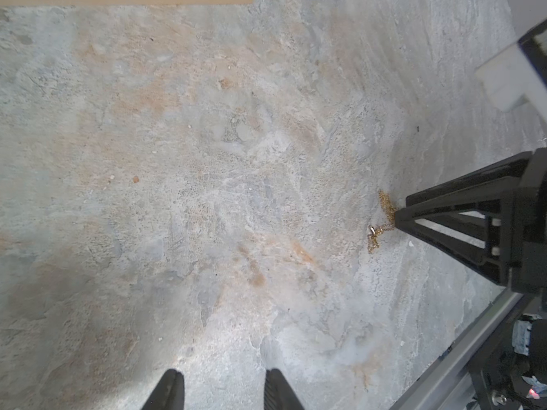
Question: Estimate how far from the lens pixel (519, 404) is. No need to be exact.
Answer: 323mm

Question: Is the camera closer to pixel (165, 91) than to pixel (312, 206)?
Answer: yes

Question: depth of pixel (416, 360)
No need to be exact.
Answer: 259mm

Question: Camera-to-pixel (192, 222) range? No need to be exact.
Answer: 154mm

Question: camera to pixel (96, 233) distance pls
No need to be exact.
Answer: 123mm

Question: what is distance of pixel (24, 166) to the camera
No need to be exact.
Answer: 109mm

Question: Next, the distance between pixel (519, 404) and pixel (416, 360). No need to be exact.
Answer: 158mm

